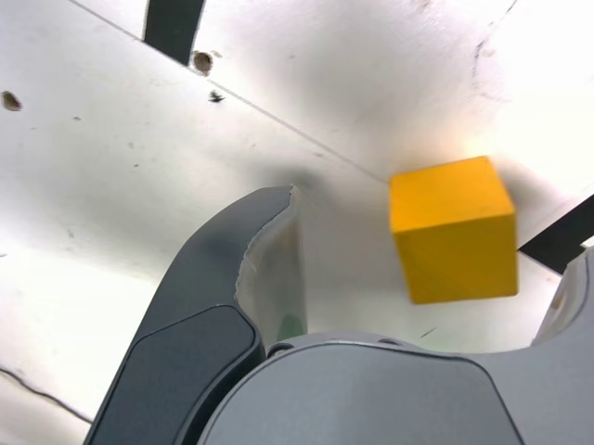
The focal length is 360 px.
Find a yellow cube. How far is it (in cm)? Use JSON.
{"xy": [452, 213], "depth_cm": 12.4}
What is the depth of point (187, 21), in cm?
13.6
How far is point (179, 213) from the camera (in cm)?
19.7
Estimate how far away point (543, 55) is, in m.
0.121
